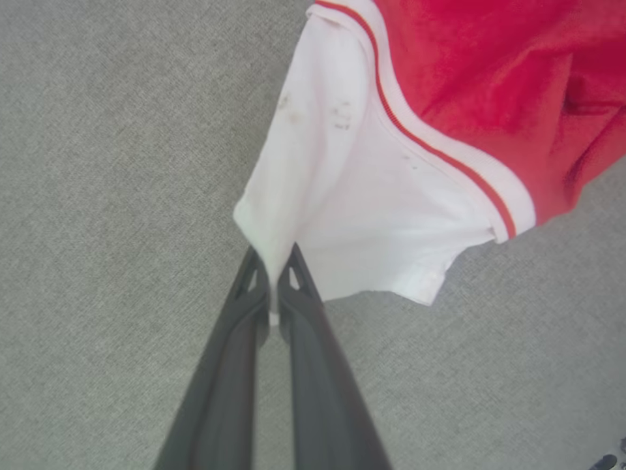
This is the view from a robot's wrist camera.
[request] How far is the spot at pixel column 433, row 226 from the spot at pixel column 229, row 46 (mm)? Number only.
[reply] 138
[request] How far is the spot at pixel column 181, row 343 from the spot at pixel column 593, row 265 (mm)? Number only.
[reply] 229
[request] How far is the spot at pixel column 531, row 44 from the spot at pixel column 22, row 177 (mm)? Number only.
[reply] 277
